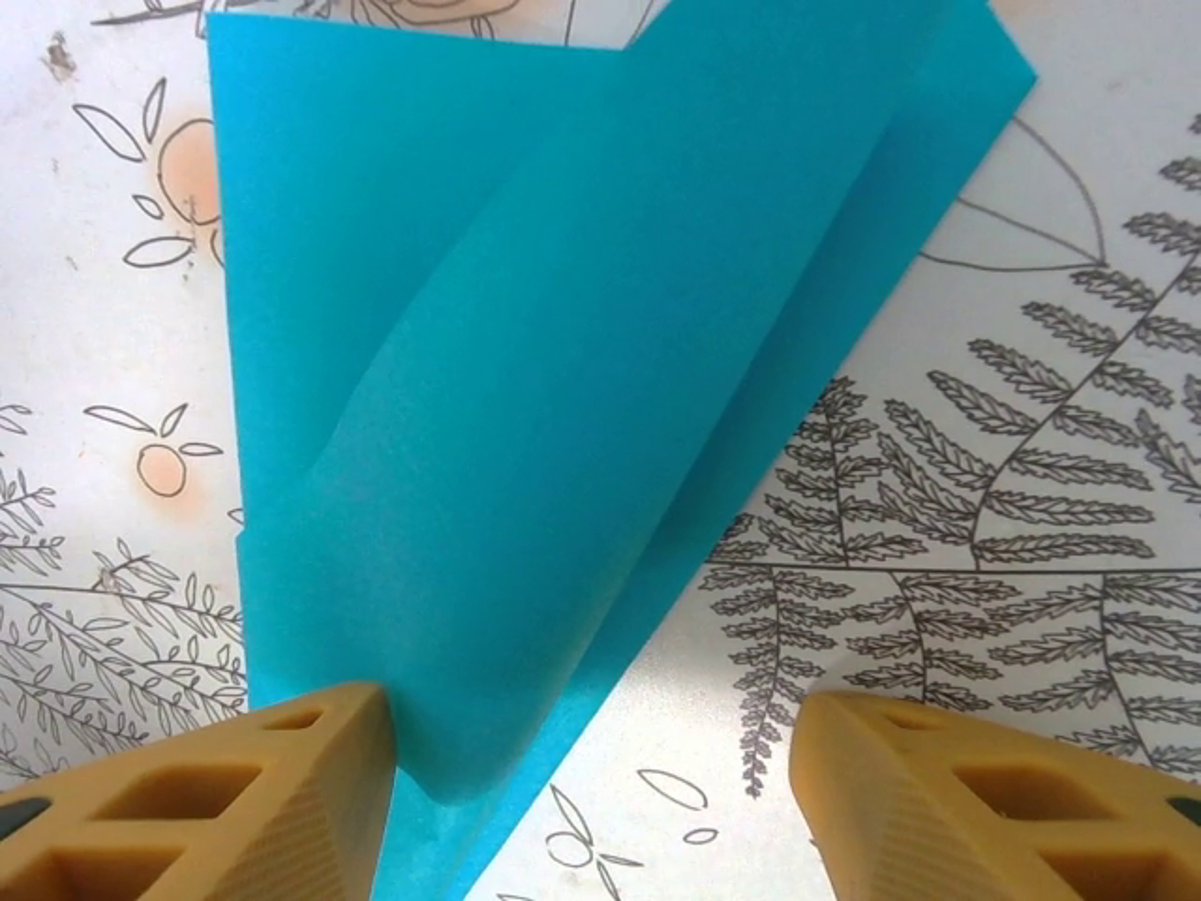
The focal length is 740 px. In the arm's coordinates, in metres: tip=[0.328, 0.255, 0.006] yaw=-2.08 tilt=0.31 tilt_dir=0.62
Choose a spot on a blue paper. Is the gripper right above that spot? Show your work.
Blue paper: pixel (532, 310)
Going straight down, the gripper lands at: (612, 705)
Gap right in the image ≈ -0.007 m
Gap up in the image ≈ 0.051 m
Image right, in the arm's axes = (cos(yaw), sin(yaw)) = (cos(-2.08), sin(-2.08)) = (-0.487, -0.873)
Image up, in the arm's axes = (-sin(yaw), cos(yaw)) = (0.873, -0.487)
Move = gap right · image right + gap up · image up = -0.007 · (-0.487, -0.873) + 0.051 · (0.873, -0.487) = (0.048, -0.019) m
Target = tip + move = (0.328, 0.255) + (0.048, -0.019) = (0.376, 0.236) m
Distance to move = √(0.048² + (-0.019)²) = 0.052 m
Lined up (within 0.02 m)? 0.052 ≥ 0.02, so no
